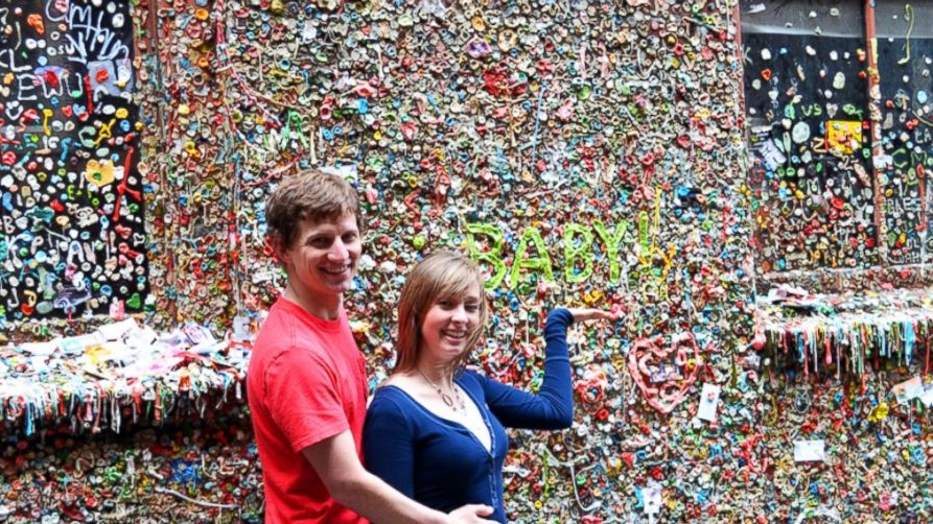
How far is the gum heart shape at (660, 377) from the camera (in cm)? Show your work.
Opposite edges: (661, 336), (661, 413)
Actual size ≈ 24.4 cm
Size in pixels = 413 − 336 = 77 px
Focal length ≈ 1240 px
Depth = focal length × actual size / size in pixels = 1240 × 24.4 / 77 = 392.9 cm
